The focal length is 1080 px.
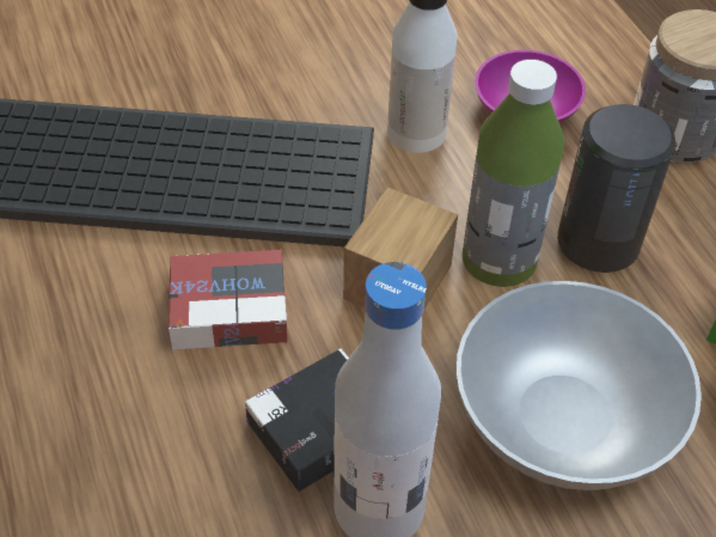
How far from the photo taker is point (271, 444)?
723 mm

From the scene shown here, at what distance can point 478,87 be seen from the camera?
37.19 inches

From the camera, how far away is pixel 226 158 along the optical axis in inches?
35.35

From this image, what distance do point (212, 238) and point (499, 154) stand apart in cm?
25.1

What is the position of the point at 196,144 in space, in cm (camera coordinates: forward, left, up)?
(90.8, 13.5, 10.4)

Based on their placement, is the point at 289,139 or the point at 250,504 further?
the point at 289,139

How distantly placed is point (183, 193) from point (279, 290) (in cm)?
13.5

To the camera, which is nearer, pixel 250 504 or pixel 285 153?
pixel 250 504

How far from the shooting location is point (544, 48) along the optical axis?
1.03m

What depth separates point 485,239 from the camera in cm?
80.4

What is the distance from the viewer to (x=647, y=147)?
2.507 feet

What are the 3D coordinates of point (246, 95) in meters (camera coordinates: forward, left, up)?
(0.975, 0.100, 0.156)

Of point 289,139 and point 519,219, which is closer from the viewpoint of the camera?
point 519,219

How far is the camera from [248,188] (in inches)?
34.50

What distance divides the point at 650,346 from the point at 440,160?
0.26m

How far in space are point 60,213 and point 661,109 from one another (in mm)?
495

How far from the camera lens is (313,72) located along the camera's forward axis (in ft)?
3.27
